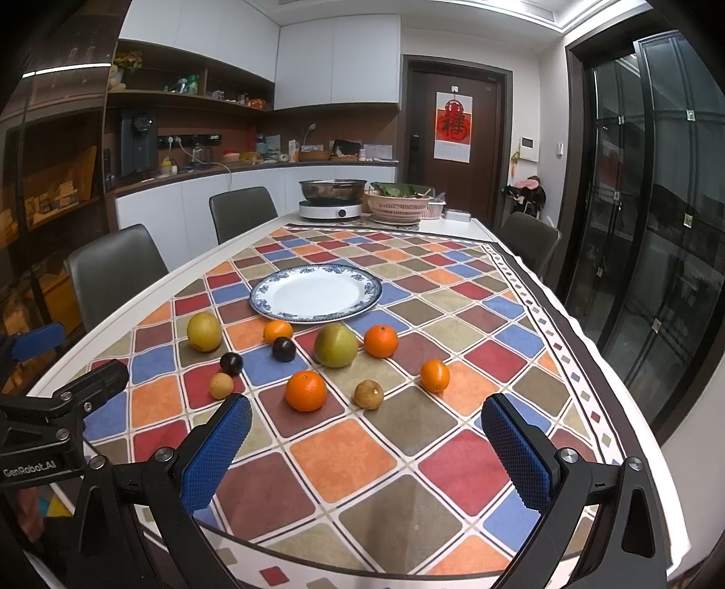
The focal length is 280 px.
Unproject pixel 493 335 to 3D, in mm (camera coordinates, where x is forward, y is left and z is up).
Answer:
(381, -187, -34)

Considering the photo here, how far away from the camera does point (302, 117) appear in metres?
1.996

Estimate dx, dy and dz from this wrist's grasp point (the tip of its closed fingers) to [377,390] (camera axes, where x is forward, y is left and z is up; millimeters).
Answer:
(126, -9, -36)

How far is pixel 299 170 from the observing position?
2006mm

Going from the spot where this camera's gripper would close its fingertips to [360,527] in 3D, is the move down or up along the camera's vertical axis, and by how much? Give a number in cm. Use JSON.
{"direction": "down", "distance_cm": 11.7}

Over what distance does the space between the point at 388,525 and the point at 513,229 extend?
102.1 centimetres

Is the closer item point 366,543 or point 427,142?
point 366,543

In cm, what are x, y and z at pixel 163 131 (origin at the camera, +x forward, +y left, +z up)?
(110.0, 124.9, 111.3)

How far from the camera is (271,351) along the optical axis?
33.2cm

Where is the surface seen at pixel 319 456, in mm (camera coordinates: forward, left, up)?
(211, 40, -121)

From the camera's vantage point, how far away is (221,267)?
579 mm

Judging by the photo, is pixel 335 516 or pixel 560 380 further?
pixel 560 380

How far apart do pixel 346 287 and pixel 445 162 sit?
7.604ft

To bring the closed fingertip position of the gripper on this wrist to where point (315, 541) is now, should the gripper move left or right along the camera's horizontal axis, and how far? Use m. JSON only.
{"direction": "left", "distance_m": 0.037}

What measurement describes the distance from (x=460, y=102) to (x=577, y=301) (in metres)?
1.976

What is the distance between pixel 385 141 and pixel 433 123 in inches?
20.61

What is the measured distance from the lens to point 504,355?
33.9 cm

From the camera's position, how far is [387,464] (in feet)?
0.679

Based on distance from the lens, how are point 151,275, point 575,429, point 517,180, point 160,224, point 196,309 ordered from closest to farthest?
point 575,429 < point 196,309 < point 151,275 < point 160,224 < point 517,180

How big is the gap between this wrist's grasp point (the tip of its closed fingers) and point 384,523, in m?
0.121

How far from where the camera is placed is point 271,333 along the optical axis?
32.8 cm

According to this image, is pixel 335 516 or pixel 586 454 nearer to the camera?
pixel 335 516

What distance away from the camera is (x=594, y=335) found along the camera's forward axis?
1.325 metres

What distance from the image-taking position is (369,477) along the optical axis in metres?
0.195

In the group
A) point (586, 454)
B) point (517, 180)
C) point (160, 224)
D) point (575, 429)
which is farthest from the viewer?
point (517, 180)

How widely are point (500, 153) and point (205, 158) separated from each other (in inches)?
94.62

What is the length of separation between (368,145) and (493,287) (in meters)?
2.068
